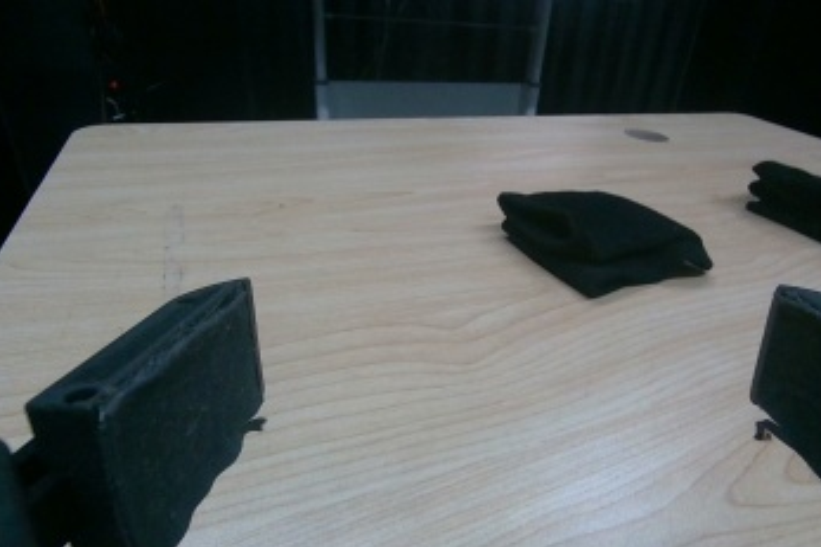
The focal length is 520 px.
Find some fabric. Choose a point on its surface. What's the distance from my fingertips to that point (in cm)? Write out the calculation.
Where the fingertips would meet: at (502, 318), depth ≈ 11.4 cm
Fabric: at (604, 242), depth ≈ 29.0 cm
Ahead = object depth − fingertip depth = 29.0 − 11.4 = 17.6 cm
Right of the fingertips ≈ 7.2 cm
Down from the fingertips ≈ -3.1 cm
Straight-line distance = √(ahead² + right² + down²) = √(17.6² + 7.2² + (-3.1)²) = 19.3 cm
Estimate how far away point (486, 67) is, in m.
1.806
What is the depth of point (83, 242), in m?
0.277
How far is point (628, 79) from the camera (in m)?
2.008
